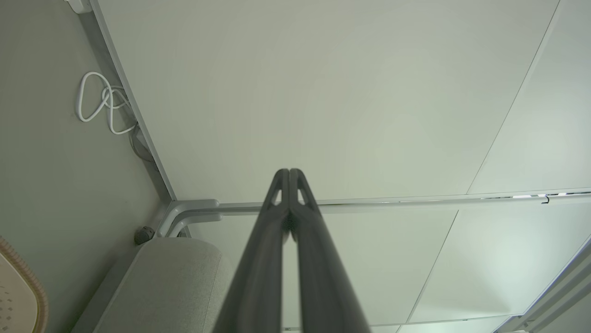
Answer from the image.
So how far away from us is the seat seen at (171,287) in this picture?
51.8 centimeters

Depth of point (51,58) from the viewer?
49.0 centimeters

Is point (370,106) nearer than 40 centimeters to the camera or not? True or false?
False

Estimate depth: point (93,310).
47.7 centimeters

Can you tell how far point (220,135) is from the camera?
74.1 centimeters

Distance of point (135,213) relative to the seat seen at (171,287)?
37.4 centimeters

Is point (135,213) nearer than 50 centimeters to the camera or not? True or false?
False

